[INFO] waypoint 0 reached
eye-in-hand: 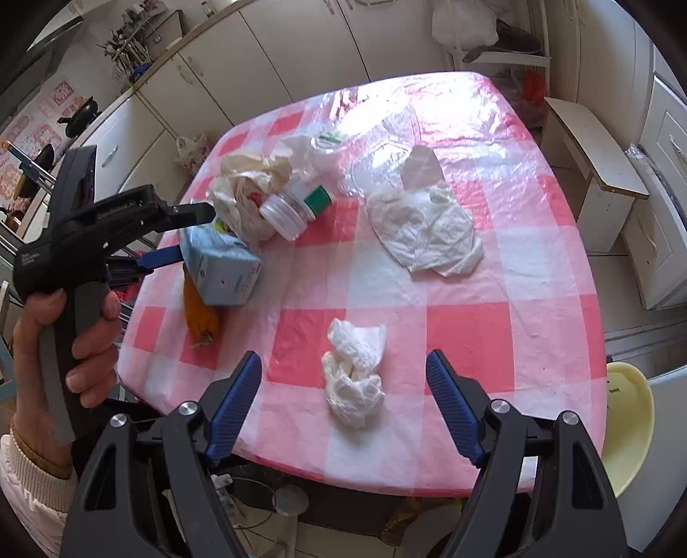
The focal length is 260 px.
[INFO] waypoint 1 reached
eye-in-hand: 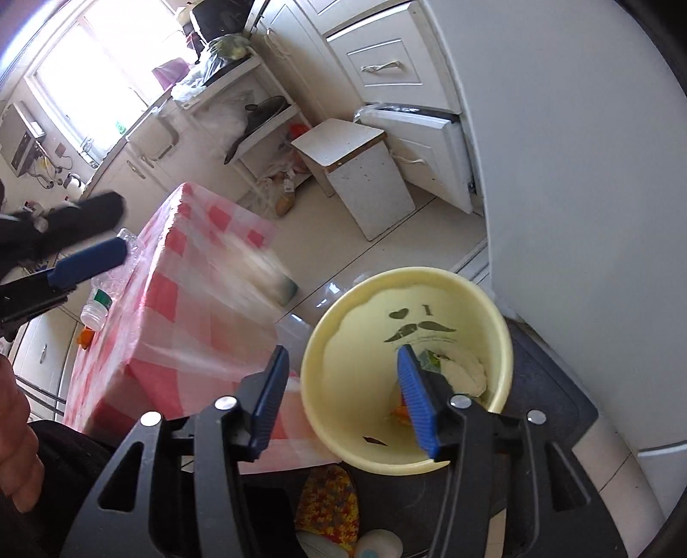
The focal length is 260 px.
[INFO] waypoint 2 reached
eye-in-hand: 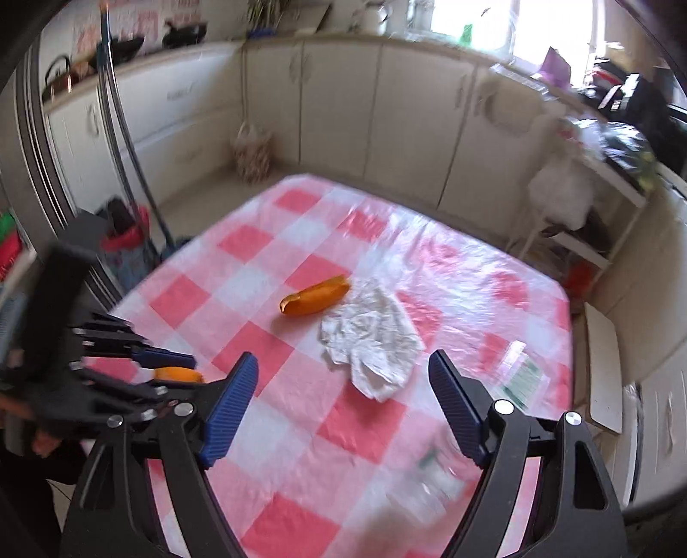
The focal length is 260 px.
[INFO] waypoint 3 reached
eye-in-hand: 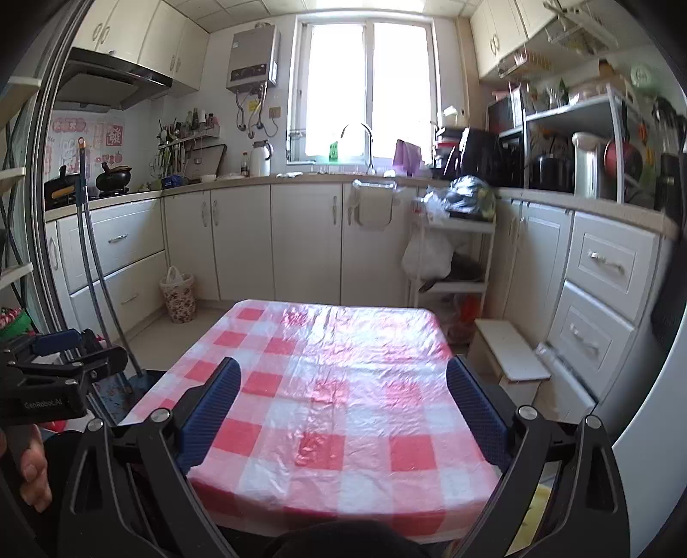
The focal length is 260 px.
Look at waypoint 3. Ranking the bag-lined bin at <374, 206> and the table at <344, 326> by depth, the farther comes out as the bag-lined bin.
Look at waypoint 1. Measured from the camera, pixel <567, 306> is 0.207 m away.
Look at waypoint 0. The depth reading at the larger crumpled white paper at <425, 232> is 0.176 m.
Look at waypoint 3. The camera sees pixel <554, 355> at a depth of 0.608 m.
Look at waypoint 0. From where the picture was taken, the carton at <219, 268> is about 0.180 m away.
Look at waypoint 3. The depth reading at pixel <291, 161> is 1.723 m.
